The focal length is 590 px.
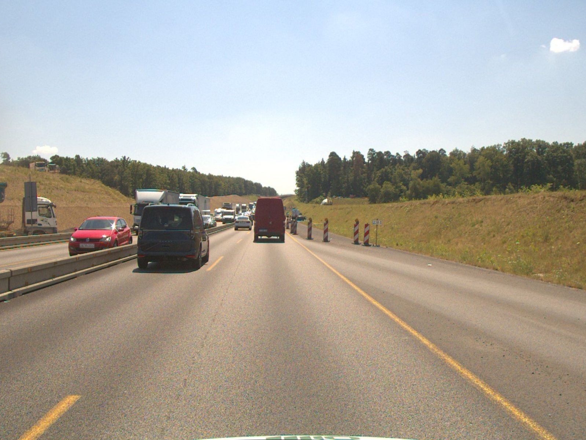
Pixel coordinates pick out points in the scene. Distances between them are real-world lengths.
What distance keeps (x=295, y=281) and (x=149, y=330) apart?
254 inches

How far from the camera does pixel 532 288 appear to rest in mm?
13594

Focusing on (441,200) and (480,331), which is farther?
(441,200)

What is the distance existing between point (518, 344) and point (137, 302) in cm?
629

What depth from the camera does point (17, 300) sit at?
10660mm

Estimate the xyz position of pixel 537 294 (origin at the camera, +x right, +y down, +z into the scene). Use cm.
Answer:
(508, 149, 1240)

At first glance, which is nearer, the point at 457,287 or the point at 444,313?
the point at 444,313

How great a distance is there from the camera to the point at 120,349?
6.76 meters

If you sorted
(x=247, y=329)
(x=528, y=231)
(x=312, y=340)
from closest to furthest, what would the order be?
1. (x=312, y=340)
2. (x=247, y=329)
3. (x=528, y=231)

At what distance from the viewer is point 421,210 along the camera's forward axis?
162 ft

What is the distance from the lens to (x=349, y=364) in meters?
6.21

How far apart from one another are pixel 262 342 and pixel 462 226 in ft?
97.0

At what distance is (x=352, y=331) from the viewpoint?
8.12 m

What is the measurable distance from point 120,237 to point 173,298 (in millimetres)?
12402

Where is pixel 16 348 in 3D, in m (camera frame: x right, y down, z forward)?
(-3.18, 1.41, 6.75)

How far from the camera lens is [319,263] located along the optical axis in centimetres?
1957

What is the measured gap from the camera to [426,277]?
616 inches

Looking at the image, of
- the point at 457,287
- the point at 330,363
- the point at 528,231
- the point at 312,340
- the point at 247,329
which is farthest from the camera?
the point at 528,231

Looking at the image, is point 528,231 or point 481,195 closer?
point 528,231

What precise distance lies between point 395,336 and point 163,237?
9.47m

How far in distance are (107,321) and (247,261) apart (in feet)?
38.0

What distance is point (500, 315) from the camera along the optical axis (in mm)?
9665

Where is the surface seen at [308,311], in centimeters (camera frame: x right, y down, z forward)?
(26, 141, 961)
